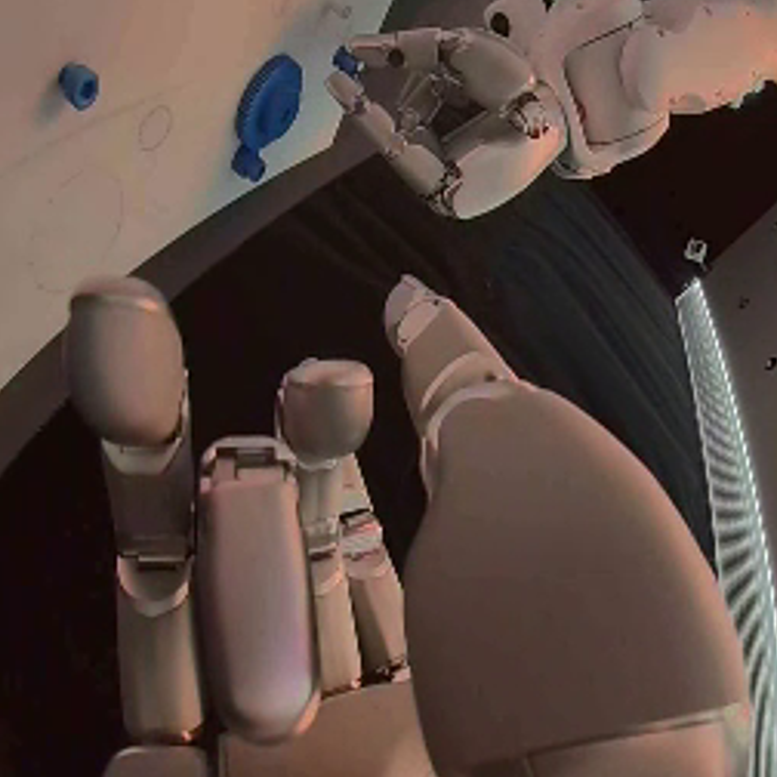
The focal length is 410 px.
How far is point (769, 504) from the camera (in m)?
1.668
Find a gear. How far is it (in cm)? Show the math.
Location: (266, 103)
Edge pixels: (236, 171), (291, 60)
Apparent size = √((291 − 236)² + (171 − 60)²) = 124 px
Real size ≈ 7.7 cm
Depth = focal length × real size / apparent size = 410 × 7.7 / 124 = 25.5 cm
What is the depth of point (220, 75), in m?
0.197
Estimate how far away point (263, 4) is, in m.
0.185
